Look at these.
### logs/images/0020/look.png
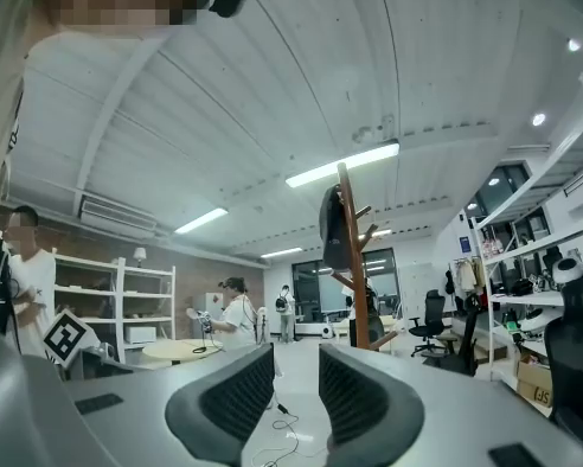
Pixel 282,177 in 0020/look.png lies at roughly 2.42 metres from the camera.
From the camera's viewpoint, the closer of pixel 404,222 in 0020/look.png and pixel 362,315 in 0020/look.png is pixel 362,315 in 0020/look.png.
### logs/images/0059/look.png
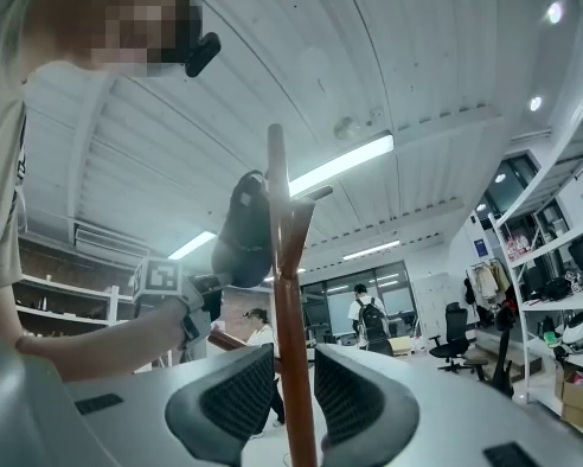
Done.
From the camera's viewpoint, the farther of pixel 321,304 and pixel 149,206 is pixel 321,304.
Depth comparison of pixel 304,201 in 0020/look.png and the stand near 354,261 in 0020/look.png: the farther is pixel 304,201 in 0020/look.png.
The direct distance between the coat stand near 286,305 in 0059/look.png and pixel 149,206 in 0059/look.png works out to 2.76 metres.
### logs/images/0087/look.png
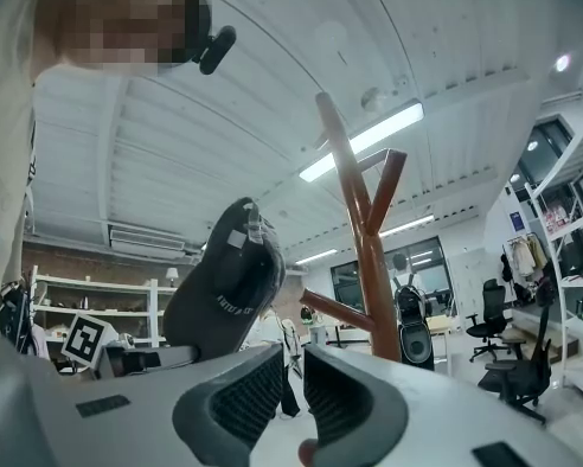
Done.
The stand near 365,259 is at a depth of 0.20 metres.
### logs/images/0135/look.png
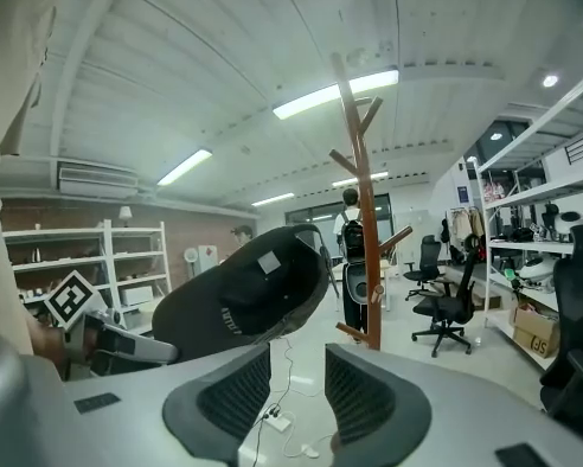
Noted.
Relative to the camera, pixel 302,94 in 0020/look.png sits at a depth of 1.39 metres.
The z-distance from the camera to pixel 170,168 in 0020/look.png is 2.01 metres.
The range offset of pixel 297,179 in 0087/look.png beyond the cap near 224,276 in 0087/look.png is 1.92 metres.
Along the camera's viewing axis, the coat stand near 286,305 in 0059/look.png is 0.19 metres out.
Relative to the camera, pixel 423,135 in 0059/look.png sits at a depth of 1.41 metres.
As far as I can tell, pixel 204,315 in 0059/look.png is 0.29 metres from the camera.
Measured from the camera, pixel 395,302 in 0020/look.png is 4.60 metres away.
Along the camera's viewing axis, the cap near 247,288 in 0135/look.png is 0.23 metres out.
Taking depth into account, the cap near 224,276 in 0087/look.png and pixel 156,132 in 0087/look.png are 1.90 metres apart.
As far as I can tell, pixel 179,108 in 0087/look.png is 1.24 metres from the camera.
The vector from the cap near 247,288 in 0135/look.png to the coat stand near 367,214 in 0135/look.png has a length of 0.30 metres.
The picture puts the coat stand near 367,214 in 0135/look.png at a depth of 0.38 metres.
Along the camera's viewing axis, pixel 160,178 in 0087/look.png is 1.88 metres out.
